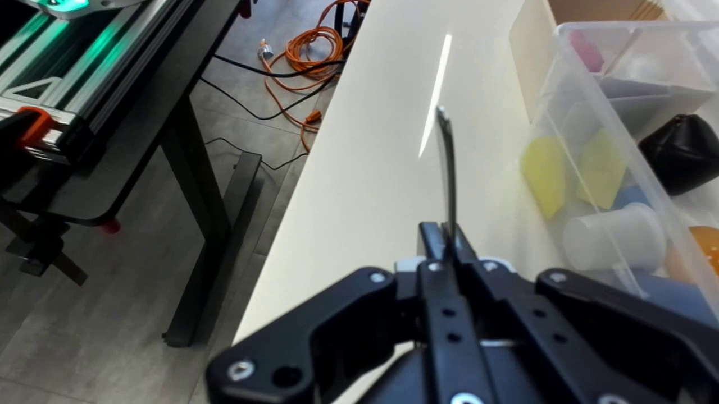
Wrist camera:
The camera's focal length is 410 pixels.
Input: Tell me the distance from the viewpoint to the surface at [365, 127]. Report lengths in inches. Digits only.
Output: 13.8
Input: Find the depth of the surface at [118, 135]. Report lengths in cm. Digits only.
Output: 43.1
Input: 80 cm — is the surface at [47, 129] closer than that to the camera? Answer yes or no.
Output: Yes.
